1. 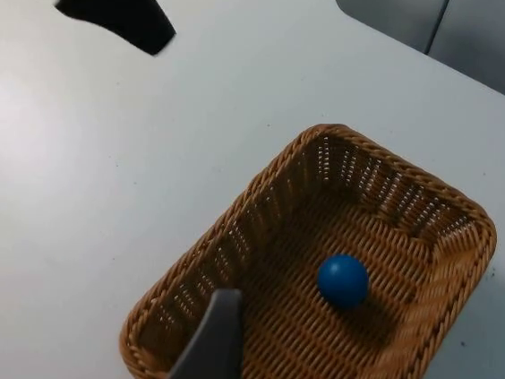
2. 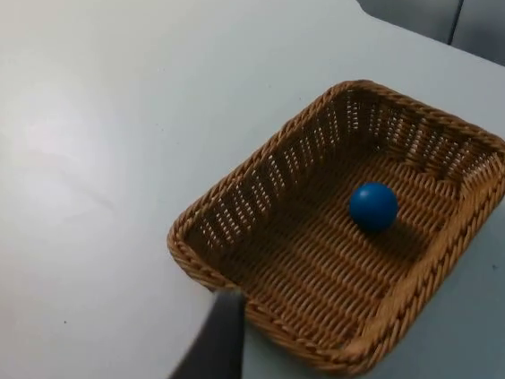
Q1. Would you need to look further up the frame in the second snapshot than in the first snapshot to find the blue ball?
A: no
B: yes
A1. B

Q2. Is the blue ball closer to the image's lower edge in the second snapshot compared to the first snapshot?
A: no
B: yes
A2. A

